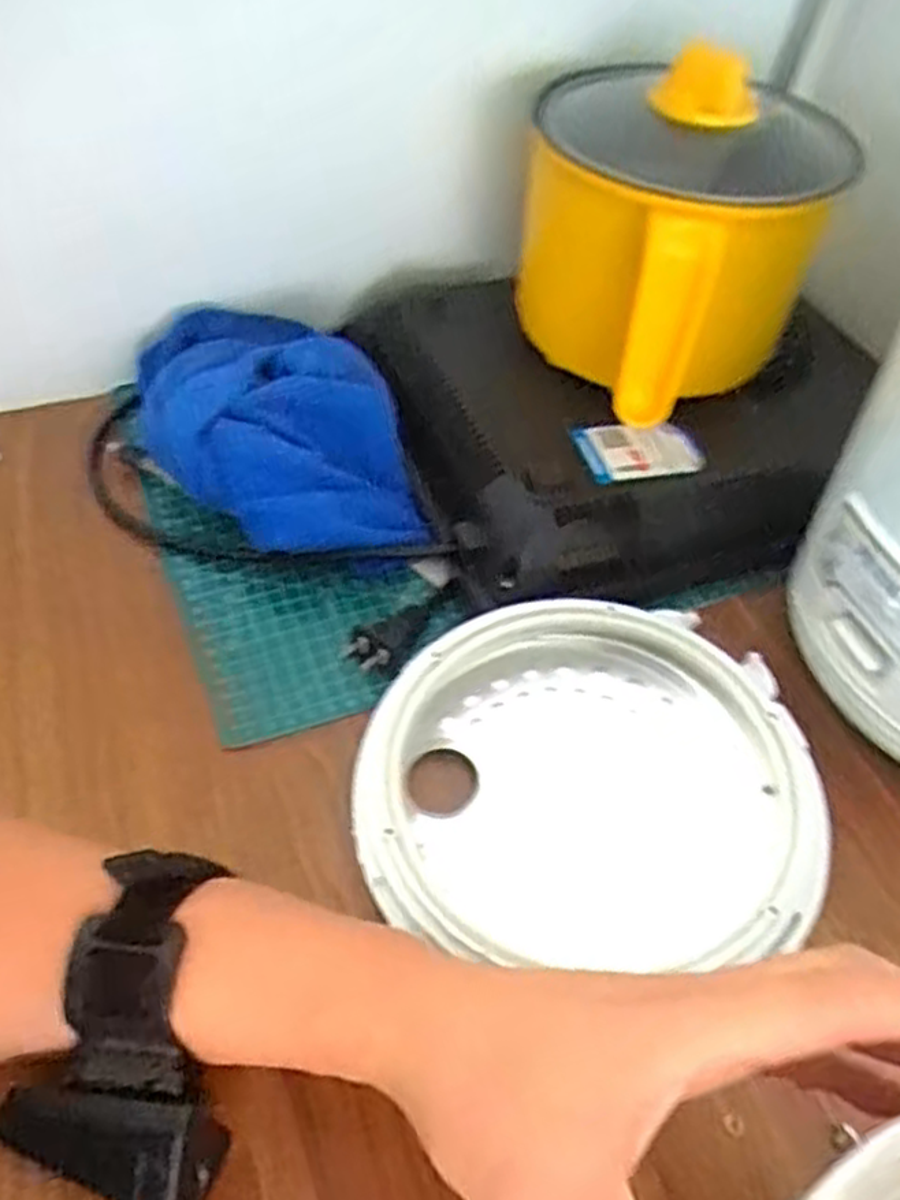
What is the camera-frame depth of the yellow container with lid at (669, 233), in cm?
51.1
